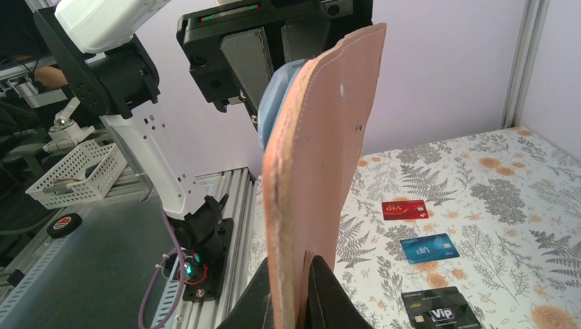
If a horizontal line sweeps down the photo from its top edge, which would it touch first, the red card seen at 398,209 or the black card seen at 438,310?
the red card

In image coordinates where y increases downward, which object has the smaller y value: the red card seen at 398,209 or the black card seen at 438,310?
the red card

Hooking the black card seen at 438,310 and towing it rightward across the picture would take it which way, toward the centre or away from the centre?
away from the centre

